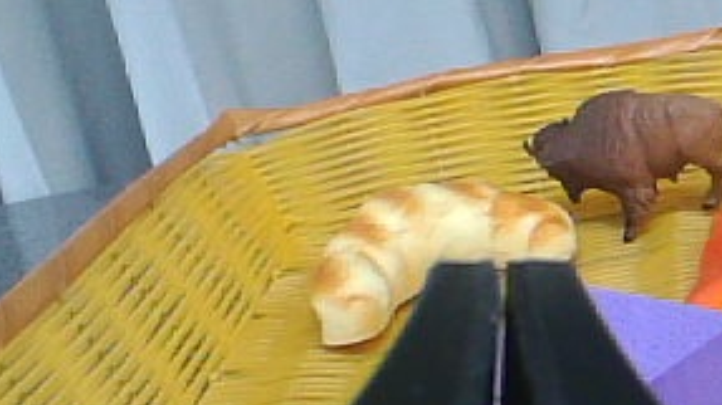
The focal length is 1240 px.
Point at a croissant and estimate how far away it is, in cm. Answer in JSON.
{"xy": [416, 227], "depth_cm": 50.0}
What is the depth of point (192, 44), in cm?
82.5
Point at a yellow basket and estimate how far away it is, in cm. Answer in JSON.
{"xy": [169, 318], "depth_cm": 46.9}
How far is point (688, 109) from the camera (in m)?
0.503
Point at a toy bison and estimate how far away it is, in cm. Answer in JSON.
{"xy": [622, 142], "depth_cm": 50.8}
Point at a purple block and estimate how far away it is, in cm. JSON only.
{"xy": [690, 353], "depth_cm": 28.2}
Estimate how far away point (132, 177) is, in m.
0.838
